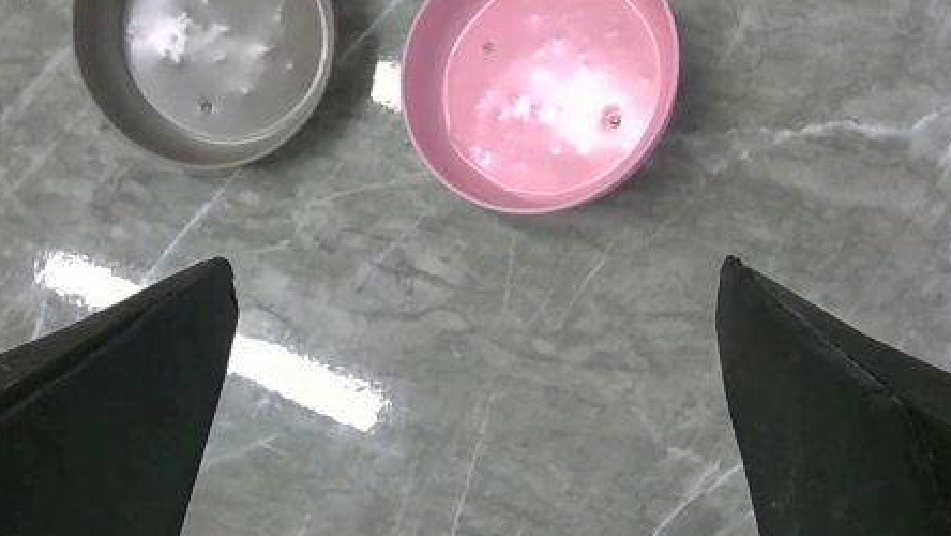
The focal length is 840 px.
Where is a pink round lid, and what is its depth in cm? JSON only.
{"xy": [542, 48], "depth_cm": 34.7}
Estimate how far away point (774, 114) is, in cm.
33.8
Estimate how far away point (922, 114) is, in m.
0.329
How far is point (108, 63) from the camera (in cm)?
36.1
